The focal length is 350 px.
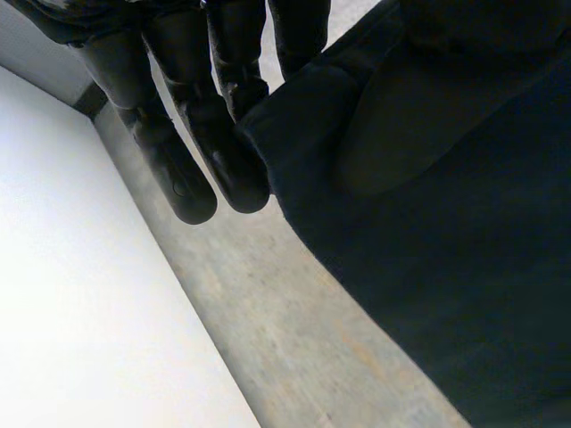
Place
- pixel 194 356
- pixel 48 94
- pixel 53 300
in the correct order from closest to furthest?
pixel 53 300
pixel 194 356
pixel 48 94

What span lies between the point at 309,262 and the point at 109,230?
39.9cm

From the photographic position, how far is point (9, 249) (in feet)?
1.54

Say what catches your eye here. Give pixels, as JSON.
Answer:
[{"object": "shorts", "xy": [427, 232]}]

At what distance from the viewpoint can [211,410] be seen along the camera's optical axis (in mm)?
549

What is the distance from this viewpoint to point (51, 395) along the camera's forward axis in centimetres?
37.7

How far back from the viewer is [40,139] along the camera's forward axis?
727 mm

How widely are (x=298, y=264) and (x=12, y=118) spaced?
0.65 meters

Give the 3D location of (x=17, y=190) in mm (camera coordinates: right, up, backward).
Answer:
(-439, 44, -566)

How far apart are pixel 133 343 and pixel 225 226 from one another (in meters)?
0.29

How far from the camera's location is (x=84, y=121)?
3.194ft

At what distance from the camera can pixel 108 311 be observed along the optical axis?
0.53 meters

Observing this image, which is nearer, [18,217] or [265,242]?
[18,217]

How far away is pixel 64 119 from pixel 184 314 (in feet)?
1.99

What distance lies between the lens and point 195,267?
75.3cm

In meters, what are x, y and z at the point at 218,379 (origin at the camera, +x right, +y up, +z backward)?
(-0.121, -0.289, -0.619)

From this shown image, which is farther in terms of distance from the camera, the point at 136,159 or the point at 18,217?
the point at 136,159

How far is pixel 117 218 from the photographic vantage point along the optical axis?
74.7cm
